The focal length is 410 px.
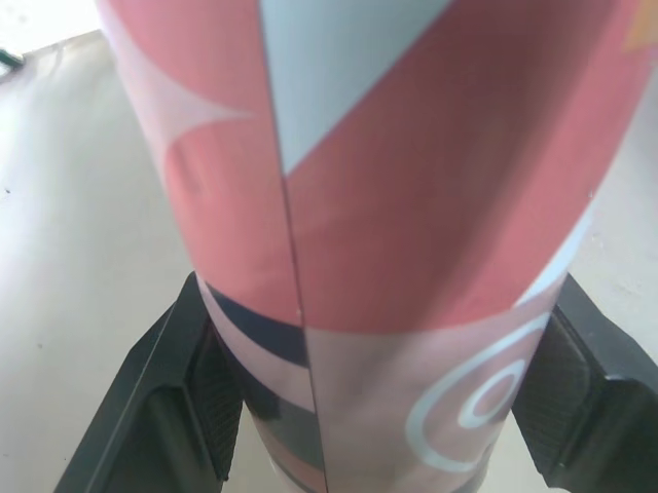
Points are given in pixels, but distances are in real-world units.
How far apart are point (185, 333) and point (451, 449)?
0.148ft

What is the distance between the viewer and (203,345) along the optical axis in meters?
0.063

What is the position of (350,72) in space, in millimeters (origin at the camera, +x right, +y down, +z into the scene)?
(2, -17, 38)

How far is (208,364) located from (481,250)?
0.143ft

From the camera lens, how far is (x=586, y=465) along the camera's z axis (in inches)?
2.37

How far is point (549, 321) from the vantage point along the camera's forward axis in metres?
0.064

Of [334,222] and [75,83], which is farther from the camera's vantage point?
[75,83]

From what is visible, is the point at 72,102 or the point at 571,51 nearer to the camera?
the point at 571,51

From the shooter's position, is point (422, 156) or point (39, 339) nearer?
point (422, 156)

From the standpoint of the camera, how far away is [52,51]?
7.59 inches

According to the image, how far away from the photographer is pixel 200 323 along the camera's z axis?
0.215 ft

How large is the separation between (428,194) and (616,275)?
0.339 ft

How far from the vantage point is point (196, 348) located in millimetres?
62

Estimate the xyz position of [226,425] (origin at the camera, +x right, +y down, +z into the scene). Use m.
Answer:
(-0.017, 0.030, 0.068)

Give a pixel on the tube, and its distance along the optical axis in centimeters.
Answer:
[360, 206], 4.5 centimeters

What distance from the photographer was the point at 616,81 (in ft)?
0.145

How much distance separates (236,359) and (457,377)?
0.106 ft

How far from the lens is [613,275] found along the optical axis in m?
0.116
